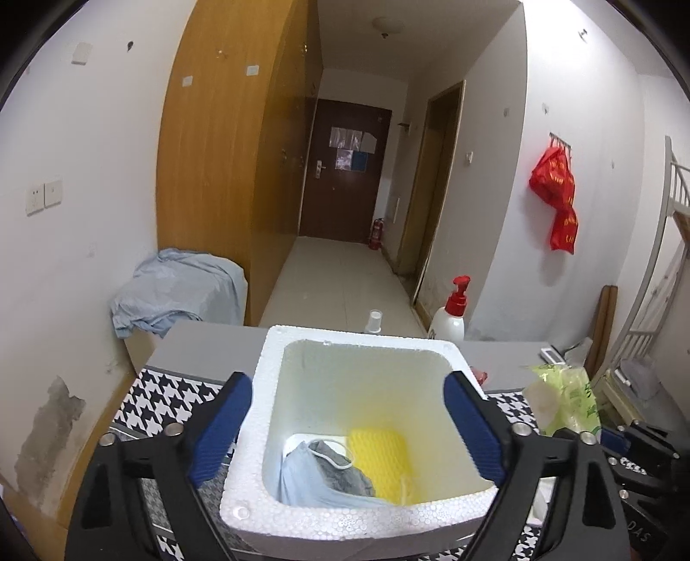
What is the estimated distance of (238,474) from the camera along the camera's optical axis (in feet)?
0.349

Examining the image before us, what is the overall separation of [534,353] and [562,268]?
1266mm

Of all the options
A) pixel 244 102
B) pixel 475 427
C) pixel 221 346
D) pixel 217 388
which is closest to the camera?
pixel 475 427

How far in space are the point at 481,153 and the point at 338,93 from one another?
8.561ft

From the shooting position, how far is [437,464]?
0.200m

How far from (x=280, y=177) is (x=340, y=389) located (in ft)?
6.139

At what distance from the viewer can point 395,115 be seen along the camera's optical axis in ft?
9.869

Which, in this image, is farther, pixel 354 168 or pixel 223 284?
pixel 354 168

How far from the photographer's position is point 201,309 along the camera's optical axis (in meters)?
0.940

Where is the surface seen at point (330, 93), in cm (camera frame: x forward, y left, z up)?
(283.0, 22.6, 284.1)

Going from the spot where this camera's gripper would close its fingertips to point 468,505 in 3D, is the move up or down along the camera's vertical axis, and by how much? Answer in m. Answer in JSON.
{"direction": "down", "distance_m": 0.078}

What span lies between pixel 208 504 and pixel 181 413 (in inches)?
5.41

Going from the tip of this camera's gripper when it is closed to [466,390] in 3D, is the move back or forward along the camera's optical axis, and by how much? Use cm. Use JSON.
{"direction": "back", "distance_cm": 4.3}

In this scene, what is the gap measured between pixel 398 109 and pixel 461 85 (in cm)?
182.2

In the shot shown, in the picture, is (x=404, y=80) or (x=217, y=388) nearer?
(x=217, y=388)

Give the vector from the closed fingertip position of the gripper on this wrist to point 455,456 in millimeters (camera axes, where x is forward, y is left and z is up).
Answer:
(48, -90, -94)

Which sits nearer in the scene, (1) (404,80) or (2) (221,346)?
(2) (221,346)

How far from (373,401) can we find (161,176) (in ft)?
4.843

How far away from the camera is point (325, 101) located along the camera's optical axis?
9.452ft

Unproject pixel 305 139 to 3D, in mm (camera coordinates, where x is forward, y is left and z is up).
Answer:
(2770, 497, 1954)

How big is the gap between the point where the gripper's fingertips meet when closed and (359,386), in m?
0.128

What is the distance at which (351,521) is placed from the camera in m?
0.094

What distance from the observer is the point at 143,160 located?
0.872 m

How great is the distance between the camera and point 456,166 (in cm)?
167.1

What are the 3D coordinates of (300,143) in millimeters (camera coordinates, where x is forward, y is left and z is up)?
(2400, 482, 1632)

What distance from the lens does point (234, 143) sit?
3.334 ft

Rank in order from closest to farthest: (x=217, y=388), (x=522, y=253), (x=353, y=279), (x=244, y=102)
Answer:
(x=217, y=388), (x=244, y=102), (x=522, y=253), (x=353, y=279)
